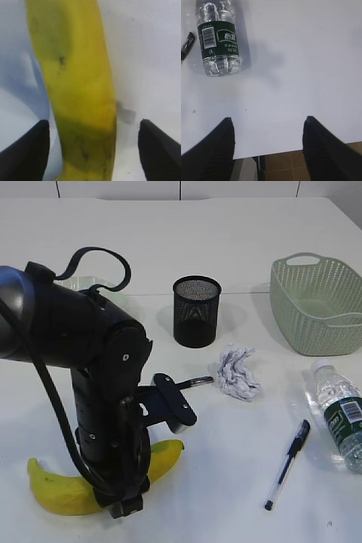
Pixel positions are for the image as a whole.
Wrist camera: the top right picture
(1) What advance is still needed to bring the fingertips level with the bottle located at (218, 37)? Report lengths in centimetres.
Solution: 19.5 centimeters.
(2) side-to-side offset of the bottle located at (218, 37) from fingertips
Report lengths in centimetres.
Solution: Left by 7.2 centimeters.
